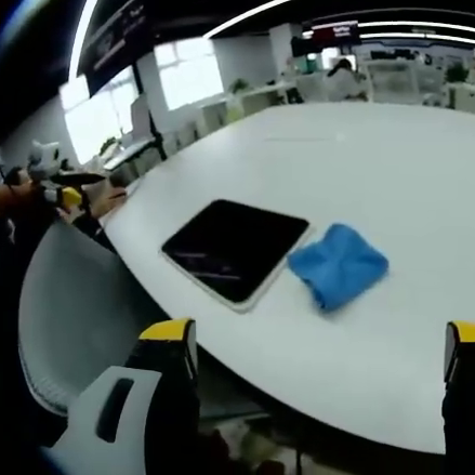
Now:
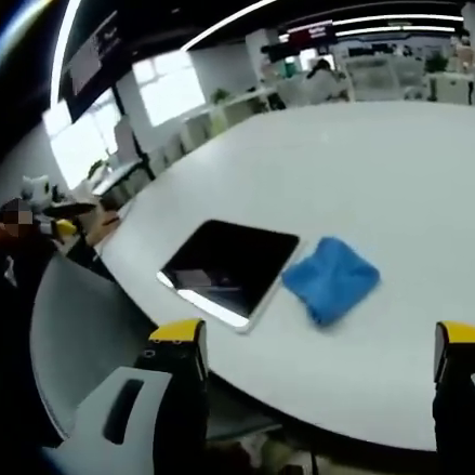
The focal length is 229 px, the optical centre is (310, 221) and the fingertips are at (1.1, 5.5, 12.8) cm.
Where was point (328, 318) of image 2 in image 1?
[332, 304]
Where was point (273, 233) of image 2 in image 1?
[282, 215]
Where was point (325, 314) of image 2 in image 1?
[329, 299]
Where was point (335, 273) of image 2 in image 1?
[343, 261]
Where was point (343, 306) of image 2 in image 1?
[349, 293]
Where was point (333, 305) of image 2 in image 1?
[339, 291]
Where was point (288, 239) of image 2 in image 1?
[297, 223]
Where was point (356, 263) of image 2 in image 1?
[365, 250]
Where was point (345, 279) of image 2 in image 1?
[353, 266]
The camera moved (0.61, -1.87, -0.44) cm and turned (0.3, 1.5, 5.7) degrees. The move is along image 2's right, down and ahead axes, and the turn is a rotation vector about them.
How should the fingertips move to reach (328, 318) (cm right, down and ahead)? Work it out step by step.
In image 1: (332, 304)
Lens distortion: too large to triangulate
Estimated depth ~ 21.1 cm
Right of the camera ~ 1.8 cm
Down from the camera ~ 9.6 cm
Offset = (right, down, depth) - fingertips = (1.8, 9.6, 21.1) - (1.1, 5.5, 12.8) = (0.7, 4.1, 8.3) cm
Would closing now pinch that exact spot? no
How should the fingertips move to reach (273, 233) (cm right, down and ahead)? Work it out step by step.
In image 1: (282, 215)
Lens distortion: too large to triangulate
Estimated depth ~ 35.8 cm
Right of the camera = (x - centre x) * depth / focal length = (273 - 310) * 35.8 / 229 = -5.8 cm
Down from the camera = (y - centre y) * depth / focal length = (233 - 221) * 35.8 / 229 = 1.9 cm
Offset = (right, down, depth) - fingertips = (-5.8, 1.9, 35.8) - (1.1, 5.5, 12.8) = (-6.9, -3.6, 23.0) cm
Would closing now pinch that exact spot? no
